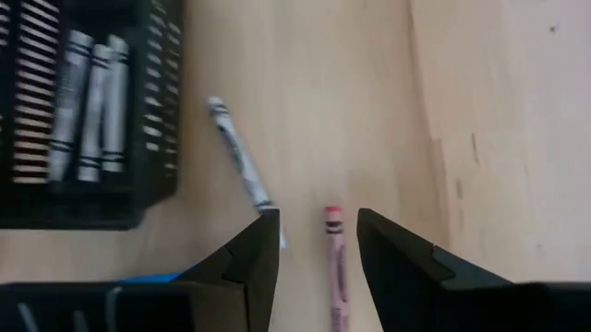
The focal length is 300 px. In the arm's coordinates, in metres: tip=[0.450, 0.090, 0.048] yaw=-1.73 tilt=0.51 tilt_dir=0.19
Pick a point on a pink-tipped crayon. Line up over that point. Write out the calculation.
Pink-tipped crayon: at (335, 226)
Spot straight below the gripper: (331, 214)
Offset right in the image ≈ 0.002 m
Offset up in the image ≈ -0.006 m
Image right, in the arm's axes = (cos(yaw), sin(yaw)) = (cos(-1.73), sin(-1.73)) = (-0.159, -0.987)
Image up, in the arm's axes = (-sin(yaw), cos(yaw)) = (0.987, -0.159)
Move = offset right × image right + offset up × image up = 0.002 × (-0.159, -0.987) + (-0.006) × (0.987, -0.159) = (-0.006, -0.001) m
Target = tip + move = (0.450, 0.090) + (-0.006, -0.001) = (0.444, 0.089) m
Length of the move = √((-0.006)² + (-0.001)²) = 0.006 m
Lined up already (within 0.02 m)? 0.006 < 0.02, so yes
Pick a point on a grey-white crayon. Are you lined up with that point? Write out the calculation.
Grey-white crayon: at (218, 110)
Spot straight below the gripper: (331, 214)
Offset right in the image ≈ -0.062 m
Offset up in the image ≈ 0.059 m
Image right, in the arm's axes = (cos(yaw), sin(yaw)) = (cos(-1.73), sin(-1.73)) = (-0.159, -0.987)
Image up, in the arm's axes = (-sin(yaw), cos(yaw)) = (0.987, -0.159)
Move = offset right × image right + offset up × image up = -0.062 × (-0.159, -0.987) + 0.059 × (0.987, -0.159) = (0.068, 0.052) m
Target = tip + move = (0.450, 0.090) + (0.068, 0.052) = (0.518, 0.142) m
Length of the move = √(0.068² + 0.052²) = 0.086 m
Lined up (within 0.02 m)? 0.086 ≥ 0.02, so no
